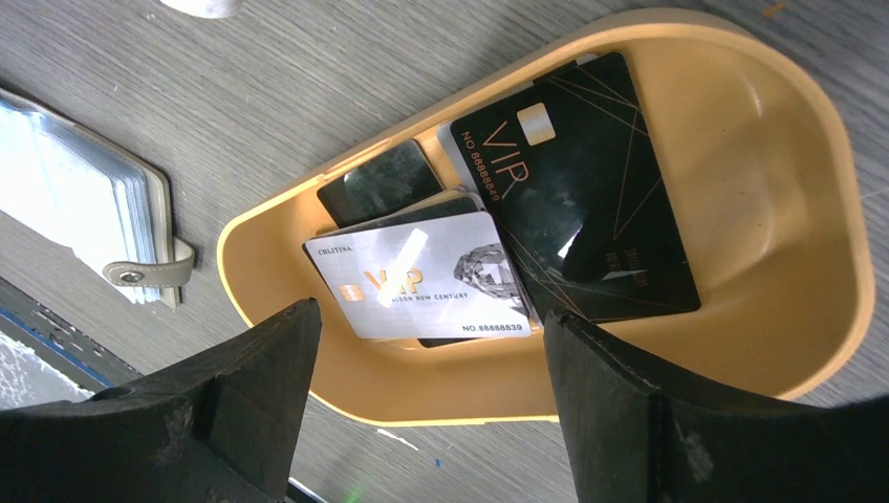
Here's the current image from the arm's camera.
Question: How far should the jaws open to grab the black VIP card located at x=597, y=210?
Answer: 5.1 centimetres

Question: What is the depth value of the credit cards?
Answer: 15.1 centimetres

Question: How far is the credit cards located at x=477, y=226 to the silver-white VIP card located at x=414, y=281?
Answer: 3.7 centimetres

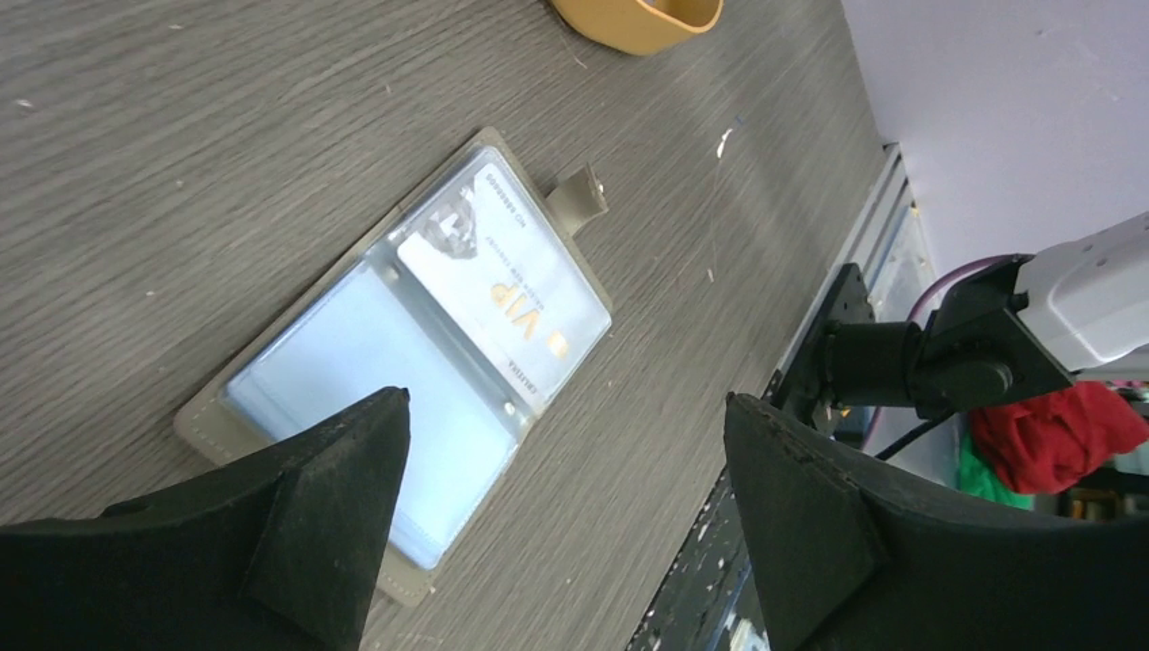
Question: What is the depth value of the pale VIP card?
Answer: 23.0 centimetres

